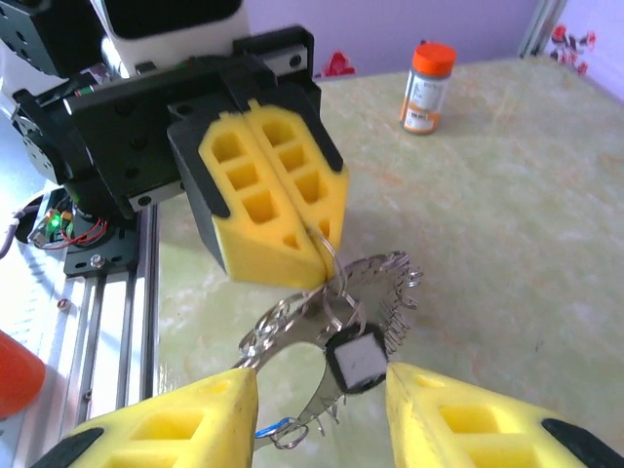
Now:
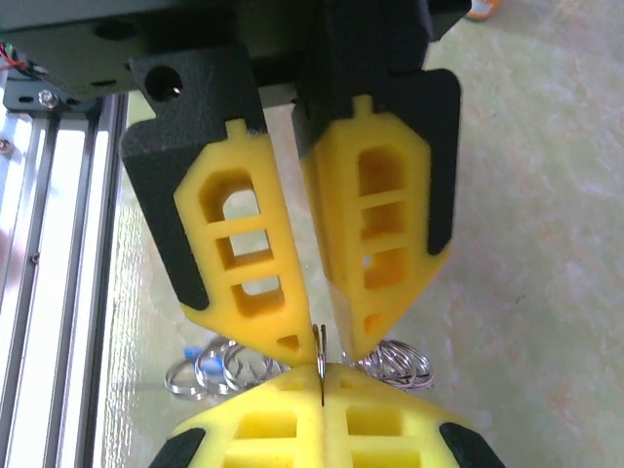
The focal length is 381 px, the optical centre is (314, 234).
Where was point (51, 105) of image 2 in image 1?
[99, 265]
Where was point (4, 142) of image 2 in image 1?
[64, 301]
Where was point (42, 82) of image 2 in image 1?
[93, 249]
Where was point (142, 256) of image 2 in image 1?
[180, 375]
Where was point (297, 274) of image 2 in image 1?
moved
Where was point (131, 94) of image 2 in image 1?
[160, 245]
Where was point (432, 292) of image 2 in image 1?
[451, 357]
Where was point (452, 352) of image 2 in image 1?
hidden
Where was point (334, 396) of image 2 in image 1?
moved
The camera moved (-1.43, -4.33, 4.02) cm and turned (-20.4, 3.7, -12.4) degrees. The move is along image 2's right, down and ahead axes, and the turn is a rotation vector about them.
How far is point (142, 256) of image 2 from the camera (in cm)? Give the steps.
Match in image 1: (180, 375)
Lens distortion: small
Corrected for the turn = (180, 375) rotated by (20.4, -3.7, 12.4) degrees = (147, 203)
Disparity in y = 203 − 256 = -53 px
Pixels from centre = 203 − 234 = -31 px
Depth = (focal length × move down − pixels from centre × move ahead) ÷ disparity = (381 × (-4.33) − (-31) × 4.02) ÷ (-53) = (-1649.73 − (-124.62)) ÷ (-53) = -1525.11 ÷ (-53) = 28.8 cm
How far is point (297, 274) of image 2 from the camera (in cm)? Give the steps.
Match in image 1: it moved, so can't triangulate
Estimated depth ≈ 8.2 cm
